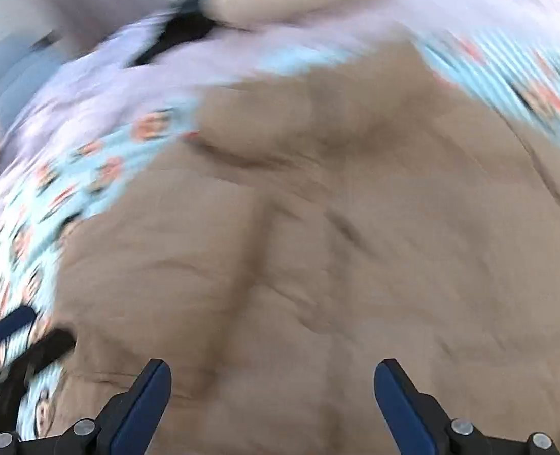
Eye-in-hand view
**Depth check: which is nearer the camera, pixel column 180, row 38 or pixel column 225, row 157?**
Pixel column 225, row 157

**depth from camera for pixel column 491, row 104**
~24.6 cm

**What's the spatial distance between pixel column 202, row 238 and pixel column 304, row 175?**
~9.3 cm

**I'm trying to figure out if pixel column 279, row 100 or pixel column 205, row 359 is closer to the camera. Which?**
Pixel column 205, row 359

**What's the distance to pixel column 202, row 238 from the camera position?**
~22.7 cm

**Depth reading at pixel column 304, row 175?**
~24.7 cm

